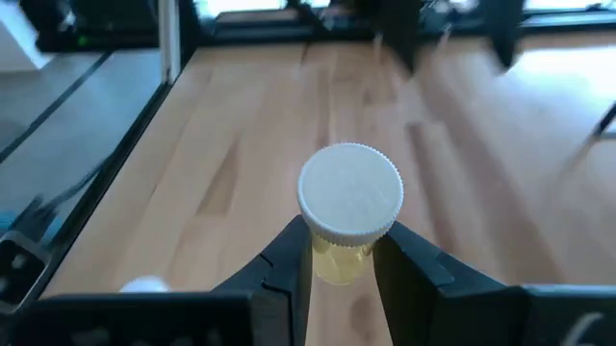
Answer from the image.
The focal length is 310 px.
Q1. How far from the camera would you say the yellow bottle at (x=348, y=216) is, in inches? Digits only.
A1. 2.7

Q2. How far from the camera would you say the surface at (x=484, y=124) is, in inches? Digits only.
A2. 14.3

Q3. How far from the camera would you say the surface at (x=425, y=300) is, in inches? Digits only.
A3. 2.5

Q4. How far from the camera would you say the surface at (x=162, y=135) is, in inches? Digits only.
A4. 14.8

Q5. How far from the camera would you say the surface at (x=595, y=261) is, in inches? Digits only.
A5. 9.5

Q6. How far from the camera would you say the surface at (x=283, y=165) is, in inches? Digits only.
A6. 13.0

